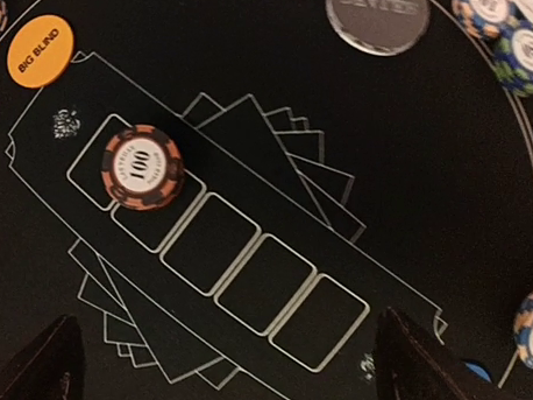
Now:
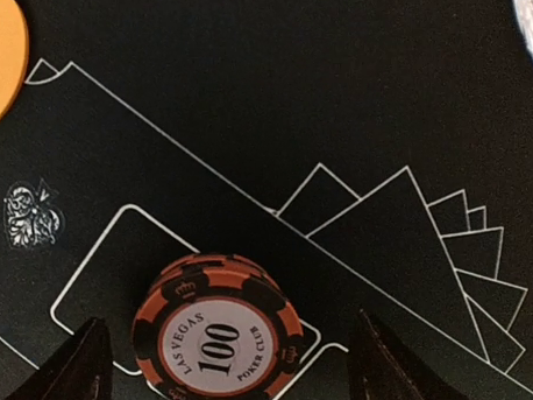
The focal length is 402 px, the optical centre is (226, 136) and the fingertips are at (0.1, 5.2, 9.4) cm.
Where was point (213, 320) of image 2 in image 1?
[138, 149]
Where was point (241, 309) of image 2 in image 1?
[151, 143]
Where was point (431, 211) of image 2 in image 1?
[267, 118]
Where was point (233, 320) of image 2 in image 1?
[147, 149]
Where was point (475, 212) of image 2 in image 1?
[298, 121]
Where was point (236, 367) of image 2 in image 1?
[147, 176]
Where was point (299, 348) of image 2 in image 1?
[177, 165]
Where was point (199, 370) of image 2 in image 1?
[130, 177]
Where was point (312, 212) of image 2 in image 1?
[198, 116]
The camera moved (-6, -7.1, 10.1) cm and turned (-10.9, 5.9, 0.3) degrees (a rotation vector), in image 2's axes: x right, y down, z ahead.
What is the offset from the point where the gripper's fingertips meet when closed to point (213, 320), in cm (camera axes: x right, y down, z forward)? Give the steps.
In image 1: (138, 149)
Lens distortion: large, but it has little effect on this depth
Without the rotation = (138, 149) rotated by (10.9, -5.9, -0.3) degrees = (92, 72)
Disparity in y = 72 − 320 = -248 px
Pixels from centre = 72 − 136 = -64 px
Depth = (focal length × move down − pixels from centre × move ahead) / disparity = (402 × (-7.1) − (-64) × 10.1) / (-248) = (-2854.2 − (-646.4)) / (-248) = -2207.8 / (-248) = 8.9 cm
Right of the camera ≈ -0.3 cm
Down from the camera ≈ 4.4 cm
From the fingertips = (right, down, depth) − fingertips = (-0.3, 4.4, 8.9) − (0.1, 5.2, 9.4) = (-0.4, -0.8, -0.5) cm
Between the fingers? yes
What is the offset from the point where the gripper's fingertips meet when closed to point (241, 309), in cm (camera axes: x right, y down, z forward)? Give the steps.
In image 1: (151, 143)
Lens distortion: large, but it has little effect on this depth
Without the rotation = (151, 143) rotated by (10.9, -5.9, -0.3) degrees = (105, 65)
Disparity in y = 65 − 309 = -244 px
Pixels from centre = 65 − 136 = -71 px
Depth = (focal length × move down − pixels from centre × move ahead) / disparity = (402 × (-7.1) − (-71) × 10.1) / (-244) = (-2854.2 − (-717.1)) / (-244) = -2137.1 / (-244) = 8.8 cm
Right of the camera ≈ 0.3 cm
Down from the camera ≈ 4.0 cm
From the fingertips = (right, down, depth) − fingertips = (0.3, 4.0, 8.8) − (0.1, 5.2, 9.4) = (0.2, -1.2, -0.6) cm
Between the fingers? maybe
